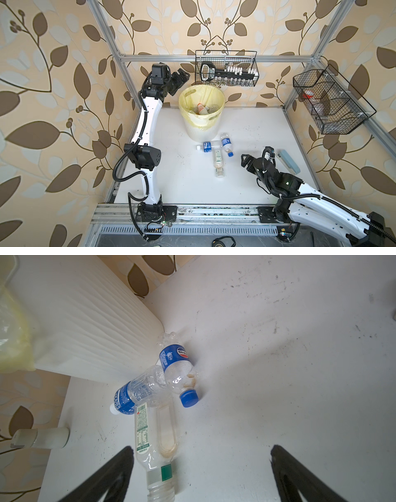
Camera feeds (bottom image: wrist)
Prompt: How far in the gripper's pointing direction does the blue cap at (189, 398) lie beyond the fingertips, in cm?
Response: Approximately 13.7 centimetres

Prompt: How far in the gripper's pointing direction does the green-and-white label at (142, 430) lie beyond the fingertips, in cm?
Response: Approximately 11.2 centimetres

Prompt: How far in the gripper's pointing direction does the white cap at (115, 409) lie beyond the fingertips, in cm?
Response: Approximately 19.9 centimetres

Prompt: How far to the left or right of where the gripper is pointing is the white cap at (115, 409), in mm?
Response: 209 millimetres to the left

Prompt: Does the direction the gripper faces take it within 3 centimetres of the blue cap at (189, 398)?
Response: No

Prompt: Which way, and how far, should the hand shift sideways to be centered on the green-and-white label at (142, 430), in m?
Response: 0.103 metres to the left

